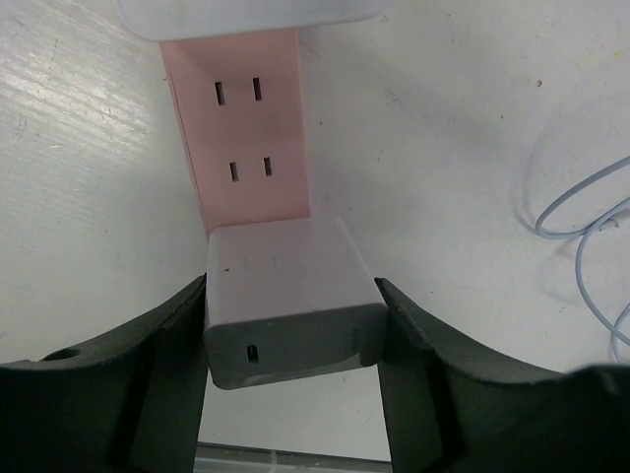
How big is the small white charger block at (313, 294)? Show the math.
Actual size ≈ 5.1 cm
Edge pixels: (206, 311), (376, 285)
Size in the image = √((376 - 206)² + (311 - 285)²) = 172 px
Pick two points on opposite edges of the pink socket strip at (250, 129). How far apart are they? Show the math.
Actual size ≈ 4.1 cm
Edge pixels: (182, 137), (304, 124)
Size in the image = √((304 - 182)² + (137 - 124)²) = 123 px
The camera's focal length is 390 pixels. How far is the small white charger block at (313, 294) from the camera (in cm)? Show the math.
Distance from the camera = focal length × actual size / size in the image = 390 × 5.1 / 172 = 11.6 cm
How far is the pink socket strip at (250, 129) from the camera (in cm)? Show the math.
Distance from the camera = focal length × actual size / size in the image = 390 × 4.1 / 123 = 13.0 cm
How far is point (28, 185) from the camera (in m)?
0.148
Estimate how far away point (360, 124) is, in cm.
16.6
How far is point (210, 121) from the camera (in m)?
0.127
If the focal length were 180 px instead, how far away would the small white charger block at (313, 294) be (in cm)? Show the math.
Distance from the camera = focal length × actual size / size in the image = 180 × 5.1 / 172 = 5.3 cm
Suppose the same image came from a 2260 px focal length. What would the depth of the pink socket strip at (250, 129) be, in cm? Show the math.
Distance from the camera = focal length × actual size / size in the image = 2260 × 4.1 / 123 = 75.3 cm
